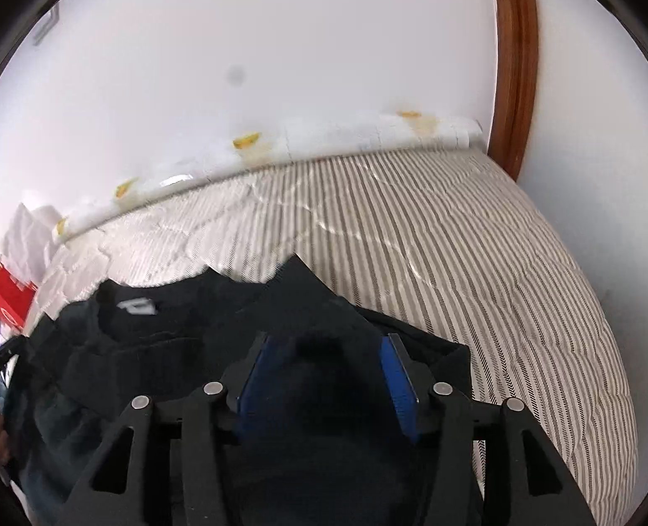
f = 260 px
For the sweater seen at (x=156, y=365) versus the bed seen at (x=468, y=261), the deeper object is the bed.
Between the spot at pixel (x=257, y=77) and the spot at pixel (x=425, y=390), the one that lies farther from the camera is the spot at pixel (x=257, y=77).
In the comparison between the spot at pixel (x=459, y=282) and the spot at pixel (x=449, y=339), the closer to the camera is the spot at pixel (x=449, y=339).
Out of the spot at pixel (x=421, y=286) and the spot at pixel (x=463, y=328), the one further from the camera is the spot at pixel (x=421, y=286).
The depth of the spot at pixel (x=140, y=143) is 32.4 cm.
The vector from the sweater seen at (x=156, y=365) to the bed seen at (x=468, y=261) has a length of 26.8 cm.
